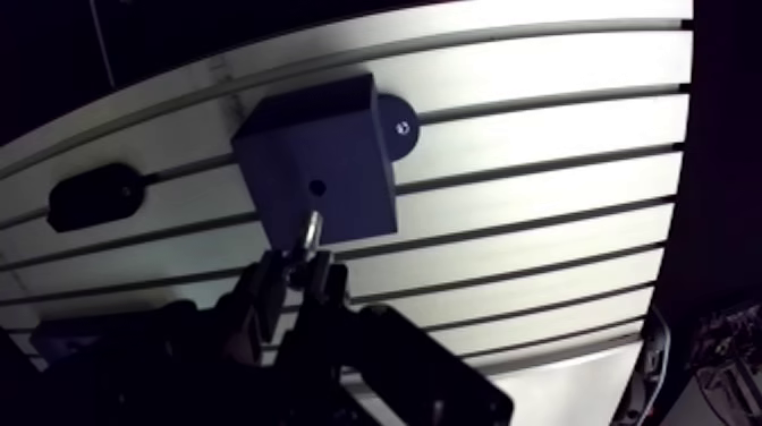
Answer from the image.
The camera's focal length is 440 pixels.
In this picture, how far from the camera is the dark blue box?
Measured from the camera, the dark blue box is 216 millimetres away.
